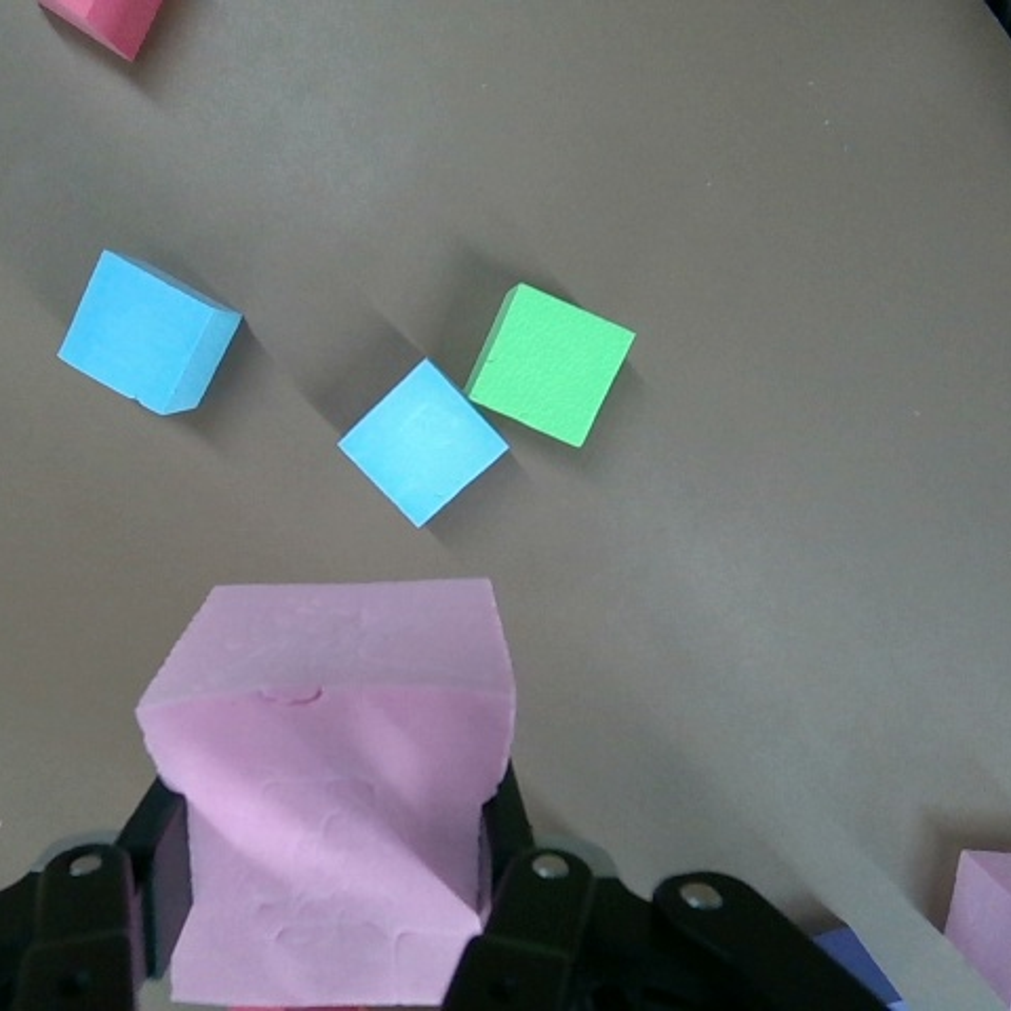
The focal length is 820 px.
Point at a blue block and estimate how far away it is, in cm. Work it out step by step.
Position in the image: (146, 335)
Endpoints: (81, 303), (215, 370)
Apparent span = √((215 − 81)² + (370 − 303)²) = 150 px
Real span ≈ 7.5 cm
Distance from the camera = focal length × real span ÷ apparent span = 820 × 7.5 ÷ 150 = 41.0 cm
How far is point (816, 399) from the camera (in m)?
0.446
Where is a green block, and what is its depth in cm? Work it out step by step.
Position in the image: (548, 363)
Endpoints: (487, 337), (607, 390)
Apparent span = √((607 − 487)² + (390 − 337)²) = 131 px
Real span ≈ 6.2 cm
Distance from the camera = focal length × real span ÷ apparent span = 820 × 6.2 ÷ 131 = 38.8 cm
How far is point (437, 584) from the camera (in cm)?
17.3
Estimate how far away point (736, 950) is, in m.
0.096
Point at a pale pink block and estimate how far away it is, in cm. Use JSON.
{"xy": [1003, 906], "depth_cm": 46.1}
